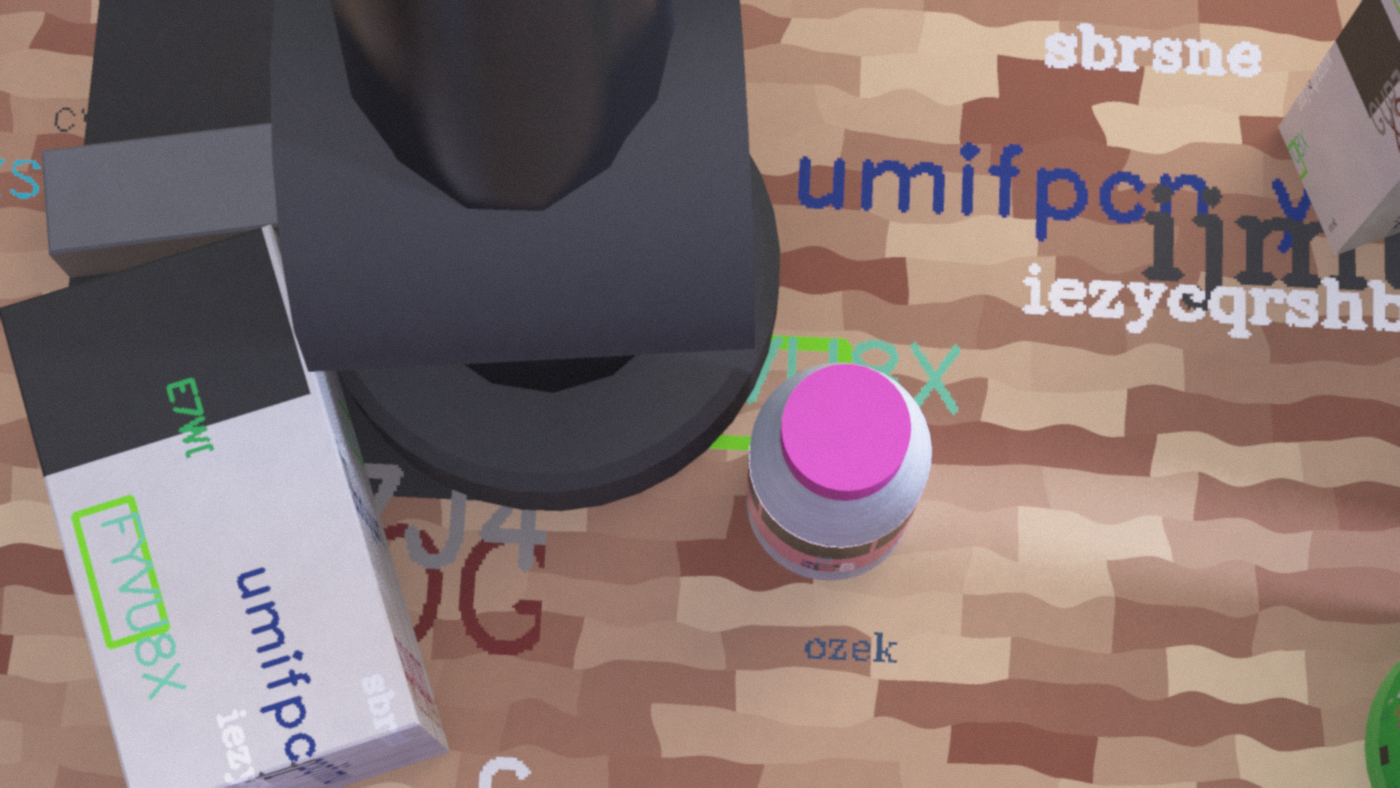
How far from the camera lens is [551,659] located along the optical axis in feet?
2.240

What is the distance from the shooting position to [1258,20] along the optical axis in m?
0.721

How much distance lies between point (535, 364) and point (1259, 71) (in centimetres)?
22.6

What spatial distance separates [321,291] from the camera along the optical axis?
21.90 inches

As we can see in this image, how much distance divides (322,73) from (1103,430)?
0.820 feet

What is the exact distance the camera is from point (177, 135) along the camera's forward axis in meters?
0.689

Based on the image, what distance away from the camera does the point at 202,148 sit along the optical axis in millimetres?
688

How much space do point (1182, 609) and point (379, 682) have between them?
0.708ft

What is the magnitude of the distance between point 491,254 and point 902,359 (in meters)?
0.179

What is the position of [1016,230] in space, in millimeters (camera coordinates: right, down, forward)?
(86, -44, 708)

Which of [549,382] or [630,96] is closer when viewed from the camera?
[630,96]

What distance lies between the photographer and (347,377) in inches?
26.23

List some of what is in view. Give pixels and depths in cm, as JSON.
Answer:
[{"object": "bottle", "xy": [836, 470], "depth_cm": 60.1}]

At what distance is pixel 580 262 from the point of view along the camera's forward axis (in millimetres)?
554

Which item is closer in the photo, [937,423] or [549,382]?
[549,382]

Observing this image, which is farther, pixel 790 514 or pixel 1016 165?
pixel 1016 165

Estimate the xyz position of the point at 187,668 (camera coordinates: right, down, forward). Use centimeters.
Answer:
(-11.9, 6.4, 60.8)

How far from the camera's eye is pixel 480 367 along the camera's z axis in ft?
2.137
